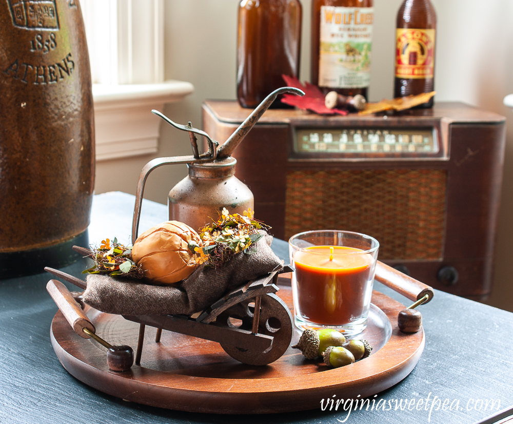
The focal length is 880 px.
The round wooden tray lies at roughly 81.6 centimeters from the camera.
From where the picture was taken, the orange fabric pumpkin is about 81.0 centimeters away.
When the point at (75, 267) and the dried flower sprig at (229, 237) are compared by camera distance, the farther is the point at (75, 267).
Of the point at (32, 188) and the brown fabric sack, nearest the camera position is the brown fabric sack.
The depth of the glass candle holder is 89.4 centimeters.
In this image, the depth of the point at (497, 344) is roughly 91.9 centimeters.
